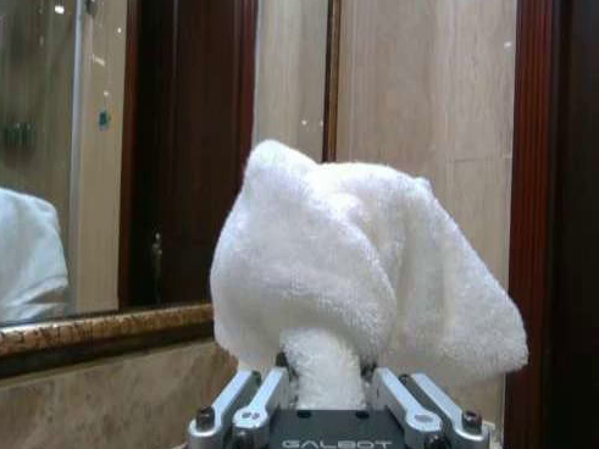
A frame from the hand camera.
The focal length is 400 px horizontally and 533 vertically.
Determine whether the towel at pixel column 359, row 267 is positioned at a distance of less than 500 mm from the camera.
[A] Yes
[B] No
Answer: [A] Yes
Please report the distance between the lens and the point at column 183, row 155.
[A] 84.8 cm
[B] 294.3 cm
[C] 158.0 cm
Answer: [C] 158.0 cm
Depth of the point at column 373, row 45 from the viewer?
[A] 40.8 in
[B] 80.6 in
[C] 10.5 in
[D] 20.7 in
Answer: [A] 40.8 in
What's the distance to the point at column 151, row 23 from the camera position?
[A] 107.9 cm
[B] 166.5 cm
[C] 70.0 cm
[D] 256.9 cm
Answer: [B] 166.5 cm
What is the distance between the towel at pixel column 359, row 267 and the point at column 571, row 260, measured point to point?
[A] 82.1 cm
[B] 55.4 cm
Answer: [A] 82.1 cm
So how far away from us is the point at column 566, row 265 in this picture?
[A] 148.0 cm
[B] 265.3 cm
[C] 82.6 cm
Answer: [C] 82.6 cm
